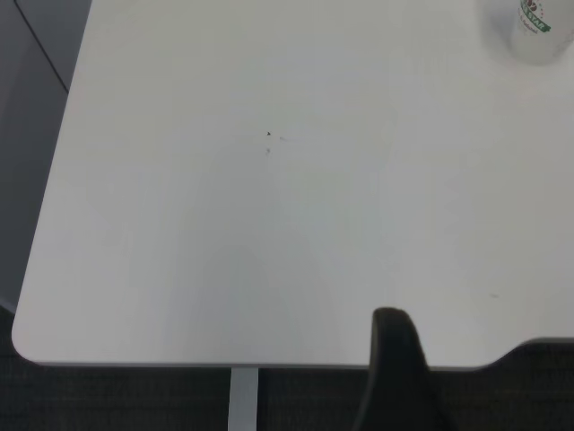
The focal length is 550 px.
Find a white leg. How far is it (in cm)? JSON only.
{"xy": [242, 399], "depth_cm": 123.4}
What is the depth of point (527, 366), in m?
1.263
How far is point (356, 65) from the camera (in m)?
0.606
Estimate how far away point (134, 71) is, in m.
0.618
